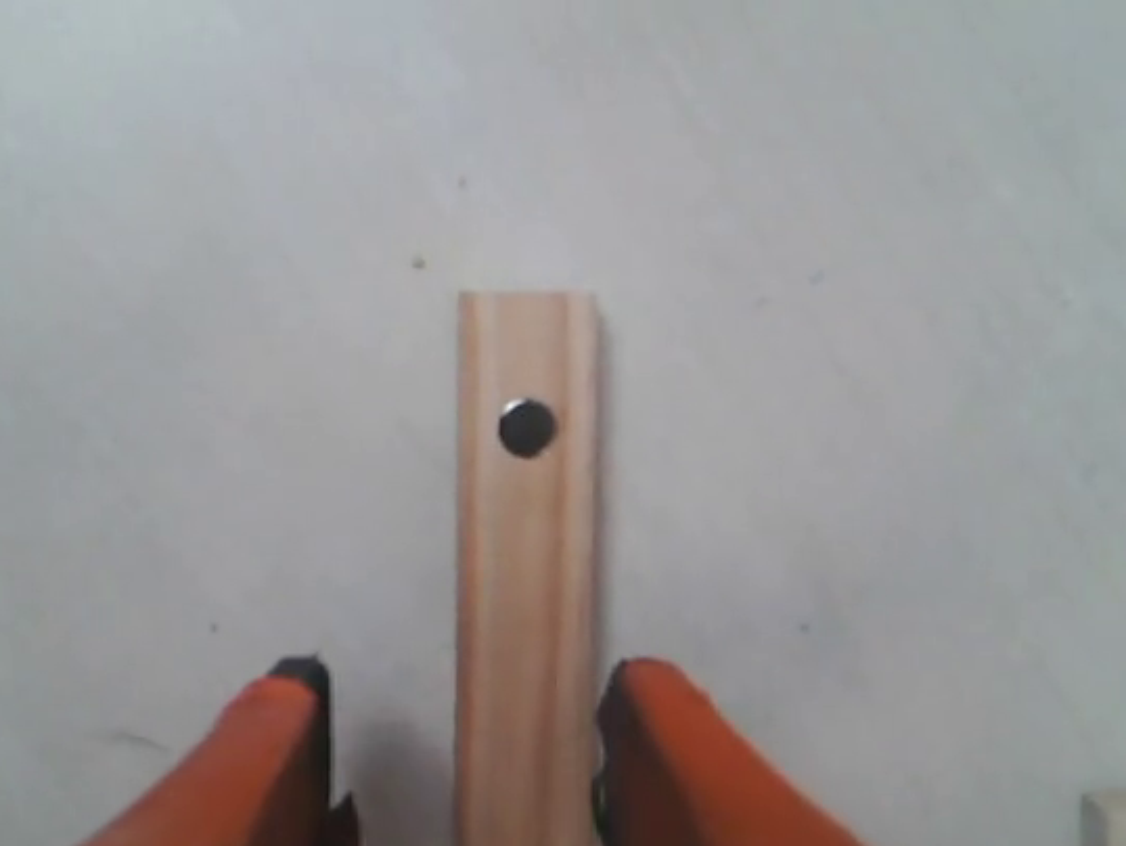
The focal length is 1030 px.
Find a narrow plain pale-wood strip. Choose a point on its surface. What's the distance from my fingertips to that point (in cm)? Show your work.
Where the fingertips would meet: pixel (475, 733), depth ≈ 12.0 cm
Narrow plain pale-wood strip: pixel (528, 344), depth ≈ 12.3 cm
Ahead = object depth − fingertip depth = 12.3 − 12.0 = 0.3 cm
Right of the fingertips ≈ 0.6 cm
Down from the fingertips ≈ -4.6 cm
Straight-line distance = √(ahead² + right² + down²) = √(0.3² + 0.6² + (-4.6)²) = 4.6 cm
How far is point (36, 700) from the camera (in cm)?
13.4
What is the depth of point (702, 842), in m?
0.082
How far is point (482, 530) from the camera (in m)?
0.123
